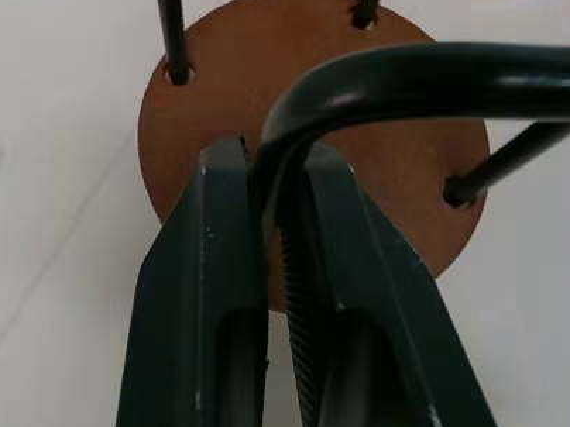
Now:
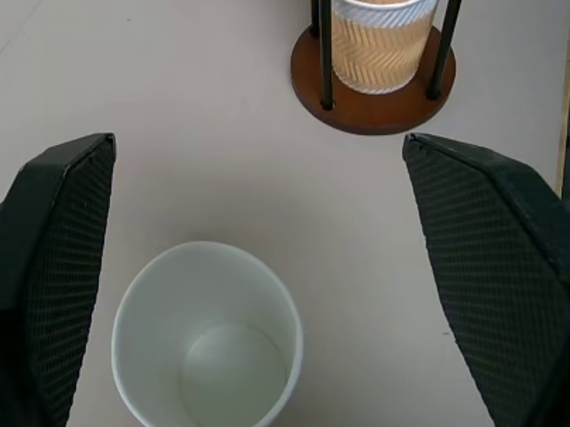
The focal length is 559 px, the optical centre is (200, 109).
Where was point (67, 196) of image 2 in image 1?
on the gripper
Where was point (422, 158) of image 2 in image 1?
on the gripper
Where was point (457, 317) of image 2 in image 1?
on the gripper
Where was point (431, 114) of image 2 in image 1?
out of view
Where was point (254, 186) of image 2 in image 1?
out of view
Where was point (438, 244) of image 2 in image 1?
on the gripper
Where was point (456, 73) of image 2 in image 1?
out of view
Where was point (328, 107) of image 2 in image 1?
out of view
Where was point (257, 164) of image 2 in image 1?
out of view
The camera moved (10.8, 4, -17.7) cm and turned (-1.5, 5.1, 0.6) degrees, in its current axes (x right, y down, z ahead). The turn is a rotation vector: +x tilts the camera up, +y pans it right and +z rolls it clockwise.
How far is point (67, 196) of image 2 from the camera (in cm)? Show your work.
In image 1: it moves with the camera, so can't triangulate
Depth ≈ 7.6 cm
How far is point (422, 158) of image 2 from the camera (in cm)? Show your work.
In image 1: it moves with the camera, so can't triangulate
Depth ≈ 9.9 cm
